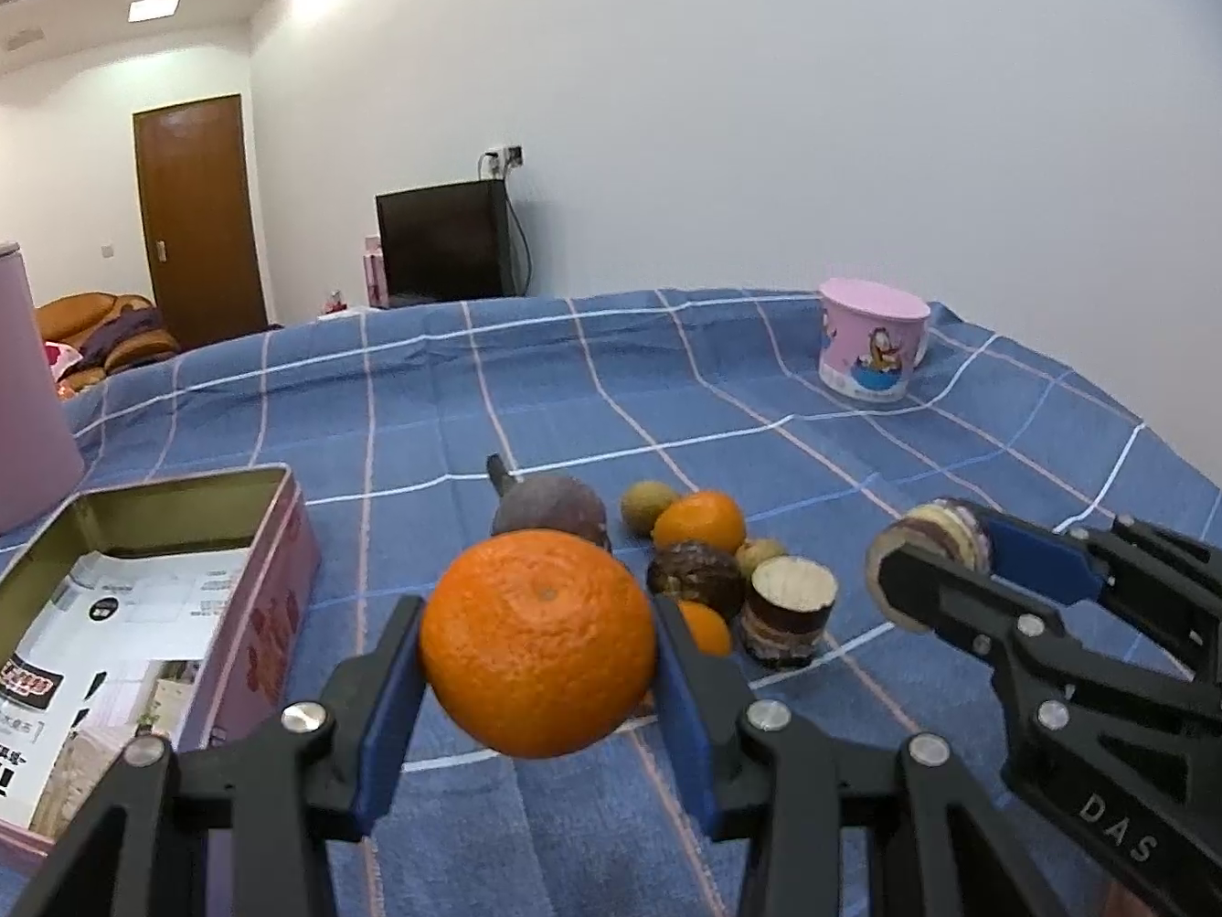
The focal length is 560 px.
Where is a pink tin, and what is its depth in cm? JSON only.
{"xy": [249, 509], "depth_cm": 25.7}
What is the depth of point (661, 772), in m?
0.152
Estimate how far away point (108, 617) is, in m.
0.213
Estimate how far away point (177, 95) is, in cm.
282.2
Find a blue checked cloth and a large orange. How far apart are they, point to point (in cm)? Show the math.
Blue checked cloth: at (554, 893), depth ≈ 11.7 cm
Large orange: at (534, 629), depth ≈ 9.2 cm
Gap in the image plane ≈ 8.5 cm
Depth gap = 11.7 - 9.2 = 2.5 cm
Distance = √(gap in the image plane² + depth gap²) = √(8.5² + 2.5²) = 8.9 cm
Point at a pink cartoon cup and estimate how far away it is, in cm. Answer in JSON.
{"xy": [874, 328], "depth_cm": 37.6}
